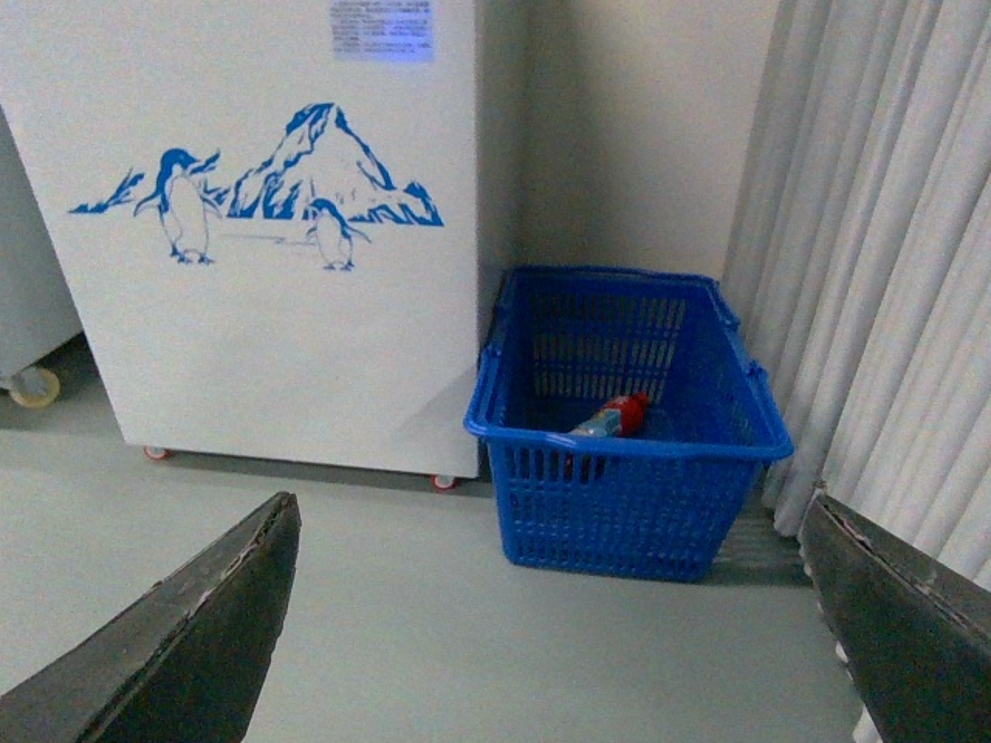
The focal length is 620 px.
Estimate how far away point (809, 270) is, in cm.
76.3
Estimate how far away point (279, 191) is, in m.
0.68
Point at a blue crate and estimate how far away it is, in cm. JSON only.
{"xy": [644, 506], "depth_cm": 71.5}
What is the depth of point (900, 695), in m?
0.08
